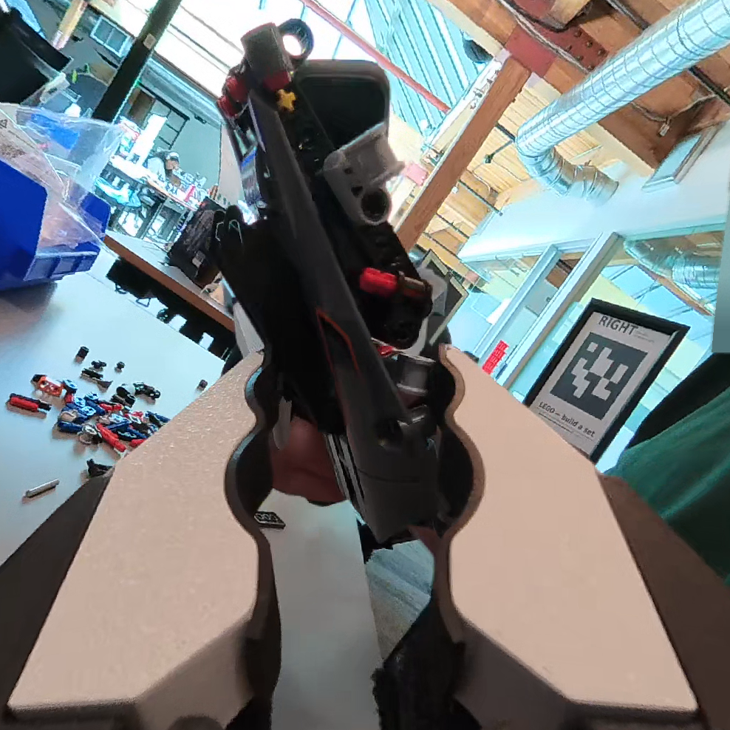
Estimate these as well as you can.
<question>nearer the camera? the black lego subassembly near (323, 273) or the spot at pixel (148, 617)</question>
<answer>That would be the spot at pixel (148, 617).</answer>
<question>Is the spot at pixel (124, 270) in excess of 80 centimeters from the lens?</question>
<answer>yes</answer>
